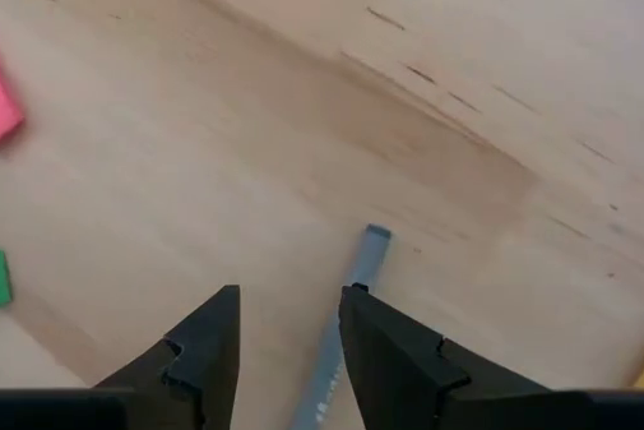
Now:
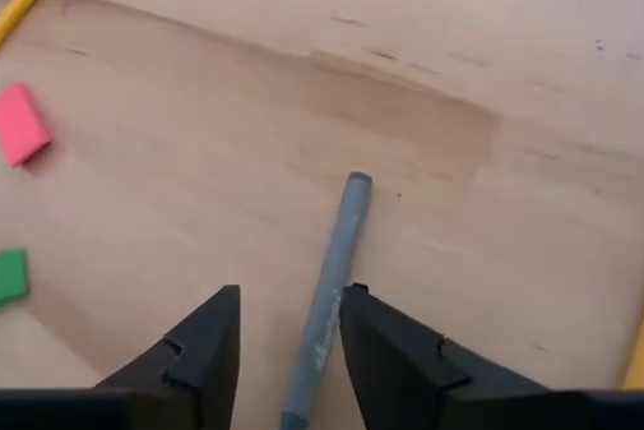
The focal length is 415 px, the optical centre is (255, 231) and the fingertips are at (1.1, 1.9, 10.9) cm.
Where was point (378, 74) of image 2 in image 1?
[411, 99]
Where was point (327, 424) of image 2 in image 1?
out of view
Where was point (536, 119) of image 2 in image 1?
[571, 186]
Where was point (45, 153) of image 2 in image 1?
[14, 135]
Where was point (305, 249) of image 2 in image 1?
[313, 292]
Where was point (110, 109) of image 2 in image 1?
[90, 87]
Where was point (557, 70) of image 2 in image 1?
[605, 131]
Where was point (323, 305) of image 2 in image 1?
[327, 361]
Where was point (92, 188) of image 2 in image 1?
[73, 186]
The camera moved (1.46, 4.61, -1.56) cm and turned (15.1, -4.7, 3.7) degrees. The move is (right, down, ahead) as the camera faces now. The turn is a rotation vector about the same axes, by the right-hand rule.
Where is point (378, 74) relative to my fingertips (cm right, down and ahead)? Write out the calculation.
Match in image 1: (411, 99)
Lens distortion: small
Corrected for the turn = (411, 99) rotated by (-15.1, 4.7, -3.7) degrees = (437, 200)
Disparity in y = 200 - 74 = 126 px
Pixels from centre = 200 - 231 = -31 px
Depth = (focal length * move down - pixels from centre * move ahead) / disparity = (415 * 4.61 - (-31) * (-1.56)) / 126 = (1913.15 - 48.36) / 126 = 1864.79 / 126 = 14.8 cm
Right of the camera = (x - centre x) * depth / focal length = (378 - 255) * 14.8 / 415 = 4.4 cm
Down from the camera = (y - centre y) * depth / focal length = (74 - 231) * 14.8 / 415 = -5.6 cm
Offset = (right, down, depth) - fingertips = (4.4, -5.6, 14.8) - (1.1, 1.9, 10.9) = (3.3, -7.5, 3.9) cm
Between the fingers? no
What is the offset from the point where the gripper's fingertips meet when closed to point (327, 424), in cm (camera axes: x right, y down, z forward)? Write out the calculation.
Match in image 1: out of view, so can't triangulate
Depth: about 11.7 cm
Right of the camera = (x - centre x) * depth / focal length = (327 - 255) * 11.7 / 415 = 2.0 cm
Down from the camera = (y - centre y) * depth / focal length = (424 - 231) * 11.7 / 415 = 5.4 cm
Offset = (right, down, depth) - fingertips = (2.0, 5.4, 11.7) - (1.1, 1.9, 10.9) = (0.9, 3.5, 0.8) cm
Between the fingers? no
